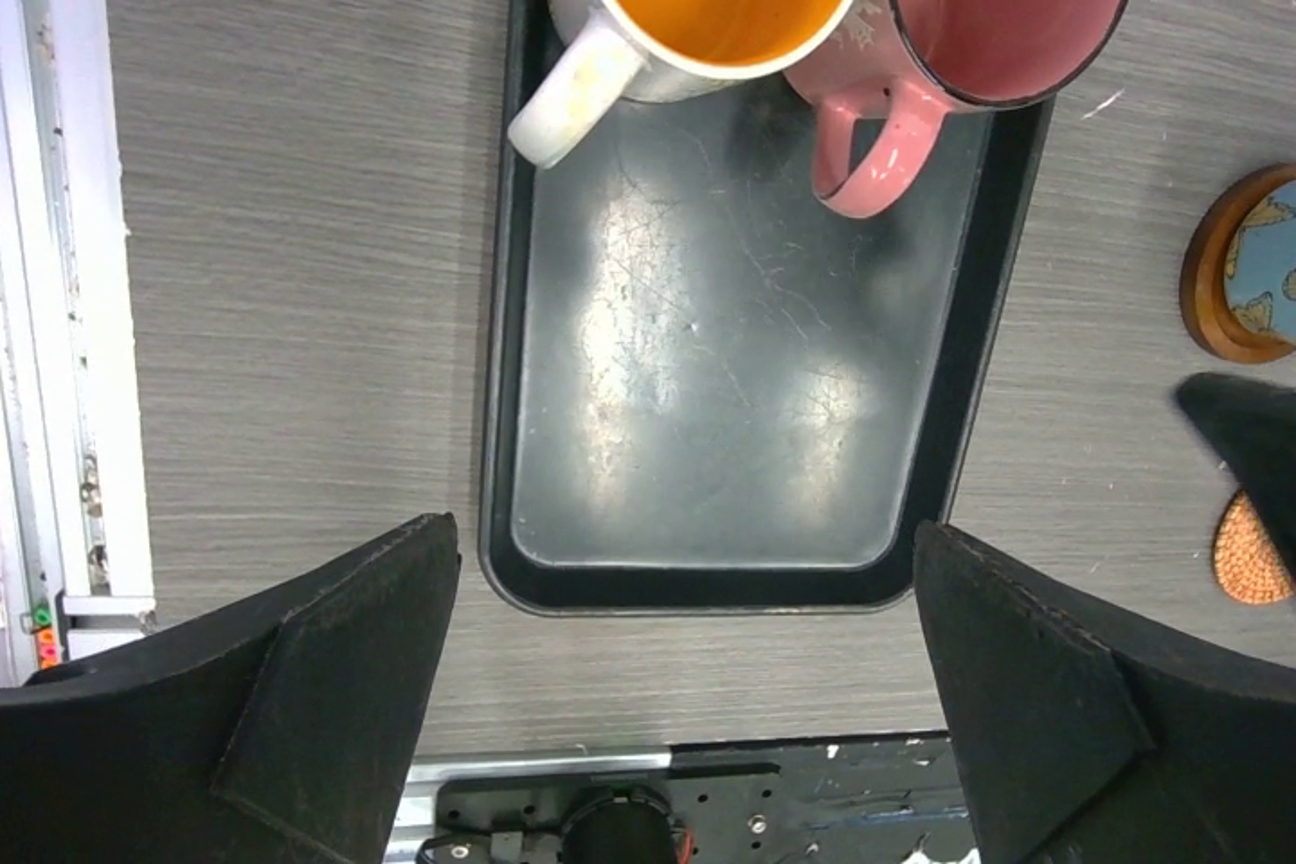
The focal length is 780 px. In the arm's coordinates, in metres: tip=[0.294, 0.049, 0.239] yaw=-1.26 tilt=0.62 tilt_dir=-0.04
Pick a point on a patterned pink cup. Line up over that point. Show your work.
Patterned pink cup: pixel (890, 72)
Going straight down, the gripper lands at: (572, 336)
Gap right in the picture ≈ 0.095 m
Gap up in the picture ≈ 0.100 m
Picture right, in the arm's axes = (cos(yaw), sin(yaw)) = (cos(-1.26), sin(-1.26)) = (0.306, -0.952)
Picture up, in the arm's axes = (-sin(yaw), cos(yaw)) = (0.952, 0.306)
Move = gap right × picture right + gap up × picture up = 0.095 × (0.306, -0.952) + 0.100 × (0.952, 0.306) = (0.124, -0.060) m
Target = tip + move = (0.294, 0.049) + (0.124, -0.060) = (0.418, -0.011) m
Length of the move = √(0.124² + (-0.060)²) = 0.138 m
Lined up to begin with (within 0.02 m)? 0.138 ≥ 0.02, so no
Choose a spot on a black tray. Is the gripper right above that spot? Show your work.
Black tray: pixel (742, 337)
Going straight down, the gripper lands at: (572, 336)
Gap right in the picture ≈ 0.082 m
Gap up in the picture ≈ -0.003 m
Picture right, in the arm's axes = (cos(yaw), sin(yaw)) = (cos(-1.26), sin(-1.26)) = (0.306, -0.952)
Picture up, in the arm's axes = (-sin(yaw), cos(yaw)) = (0.952, 0.306)
Move = gap right × picture right + gap up × picture up = 0.082 × (0.306, -0.952) + (-0.003) × (0.952, 0.306) = (0.022, -0.079) m
Target = tip + move = (0.294, 0.049) + (0.022, -0.079) = (0.316, -0.030) m
Length of the move = √(0.022² + (-0.079)²) = 0.082 m
Lined up (within 0.02 m)? 0.082 ≥ 0.02, so no
